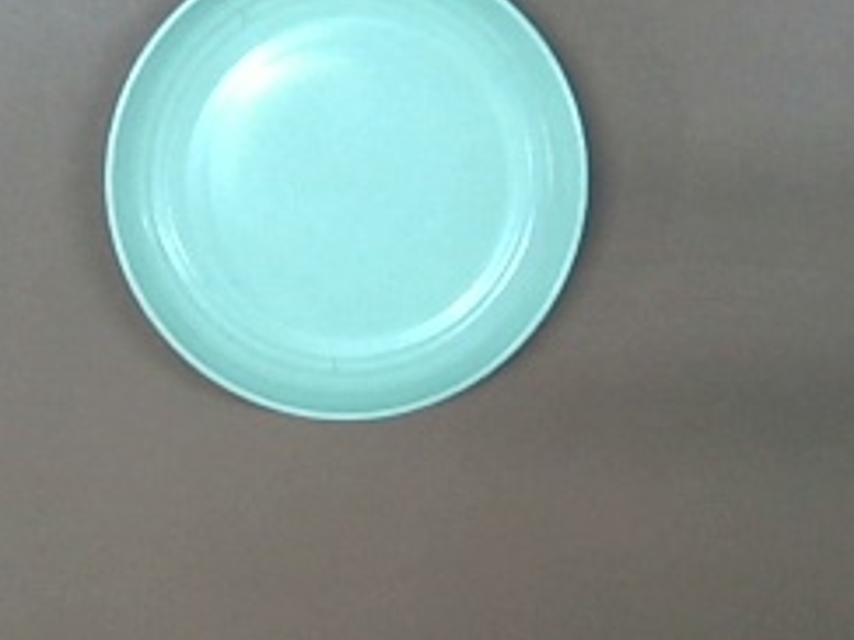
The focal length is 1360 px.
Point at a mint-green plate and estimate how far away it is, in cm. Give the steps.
Position in the image: (348, 134)
Edge pixels: (106, 180), (586, 180)
Span in the image = 586 - 106 = 480 px
Real span ≈ 19.9 cm
Distance = focal length · real span / span in the image = 1360 · 19.9 / 480 = 56.4 cm
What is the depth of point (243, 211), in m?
0.58
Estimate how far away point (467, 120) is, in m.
0.57
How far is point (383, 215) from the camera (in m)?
0.58
